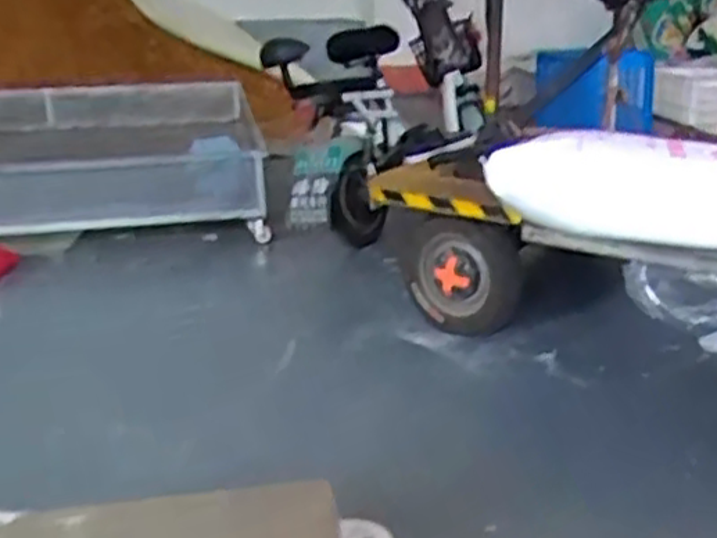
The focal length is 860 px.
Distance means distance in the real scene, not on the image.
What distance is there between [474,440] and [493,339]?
48.3 cm

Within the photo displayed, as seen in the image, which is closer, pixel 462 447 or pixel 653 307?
pixel 462 447

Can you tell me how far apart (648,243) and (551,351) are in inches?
24.98

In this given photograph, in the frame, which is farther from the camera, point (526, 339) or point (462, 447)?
point (526, 339)

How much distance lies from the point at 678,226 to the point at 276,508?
1223 millimetres

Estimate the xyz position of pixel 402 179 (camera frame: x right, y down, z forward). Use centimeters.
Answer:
(13.2, -26.5, 253.4)

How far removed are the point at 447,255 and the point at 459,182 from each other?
1.146 ft

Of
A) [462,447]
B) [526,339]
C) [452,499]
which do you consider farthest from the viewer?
[526,339]

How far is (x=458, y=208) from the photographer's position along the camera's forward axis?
2216 millimetres

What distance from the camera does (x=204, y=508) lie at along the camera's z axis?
2.835 ft

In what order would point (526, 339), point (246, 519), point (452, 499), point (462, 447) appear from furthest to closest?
point (526, 339) → point (462, 447) → point (452, 499) → point (246, 519)

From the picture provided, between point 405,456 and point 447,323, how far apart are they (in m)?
0.687

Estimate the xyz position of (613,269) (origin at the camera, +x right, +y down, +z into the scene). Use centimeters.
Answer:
(76.8, 0.2, 253.0)

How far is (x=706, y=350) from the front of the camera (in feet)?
7.358

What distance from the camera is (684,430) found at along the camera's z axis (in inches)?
77.05

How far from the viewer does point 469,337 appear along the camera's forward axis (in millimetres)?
2468

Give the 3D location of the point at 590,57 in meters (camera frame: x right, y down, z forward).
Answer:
(0.722, -0.659, 2.629)

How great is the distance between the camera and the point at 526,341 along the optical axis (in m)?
2.385

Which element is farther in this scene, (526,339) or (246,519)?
(526,339)

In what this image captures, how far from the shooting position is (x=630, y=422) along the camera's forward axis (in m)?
2.037

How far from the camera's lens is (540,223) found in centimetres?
180.2

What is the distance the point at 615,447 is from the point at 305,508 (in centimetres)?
126.9

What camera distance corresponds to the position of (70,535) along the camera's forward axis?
85.6 cm
